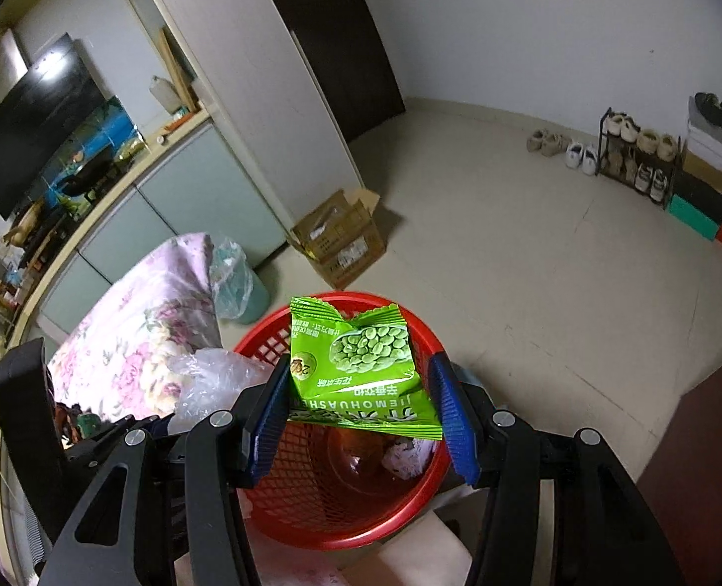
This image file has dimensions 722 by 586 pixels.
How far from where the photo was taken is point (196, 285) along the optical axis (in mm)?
407

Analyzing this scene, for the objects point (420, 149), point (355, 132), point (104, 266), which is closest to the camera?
point (104, 266)

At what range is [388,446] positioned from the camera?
1.025ft

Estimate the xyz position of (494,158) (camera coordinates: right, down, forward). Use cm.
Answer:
(67.7, -68.2, 134.5)

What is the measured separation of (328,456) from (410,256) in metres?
0.920

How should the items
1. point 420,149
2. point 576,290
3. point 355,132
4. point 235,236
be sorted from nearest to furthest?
1. point 576,290
2. point 235,236
3. point 420,149
4. point 355,132

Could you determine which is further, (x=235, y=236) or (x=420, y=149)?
(x=420, y=149)

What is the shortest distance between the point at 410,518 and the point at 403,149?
71.80 inches

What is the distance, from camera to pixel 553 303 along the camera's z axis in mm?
832

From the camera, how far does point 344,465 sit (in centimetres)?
31.4

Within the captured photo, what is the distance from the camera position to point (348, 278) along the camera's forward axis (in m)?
1.156

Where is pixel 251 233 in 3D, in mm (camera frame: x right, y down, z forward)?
(-485, -263, 1284)

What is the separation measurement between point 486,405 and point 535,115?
6.136ft

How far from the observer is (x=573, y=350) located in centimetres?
72.6

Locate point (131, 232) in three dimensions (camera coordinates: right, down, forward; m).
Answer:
(-0.893, -0.230, 0.928)

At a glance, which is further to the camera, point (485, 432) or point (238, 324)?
point (238, 324)

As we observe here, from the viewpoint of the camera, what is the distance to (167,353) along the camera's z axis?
277mm

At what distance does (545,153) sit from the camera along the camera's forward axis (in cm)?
121.4

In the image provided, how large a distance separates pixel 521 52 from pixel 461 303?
4.500ft

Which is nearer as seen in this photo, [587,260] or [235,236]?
[587,260]

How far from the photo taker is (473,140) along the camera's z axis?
1491 mm

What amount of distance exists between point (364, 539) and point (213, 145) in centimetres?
123.2

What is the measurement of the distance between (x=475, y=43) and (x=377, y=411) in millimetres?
1917
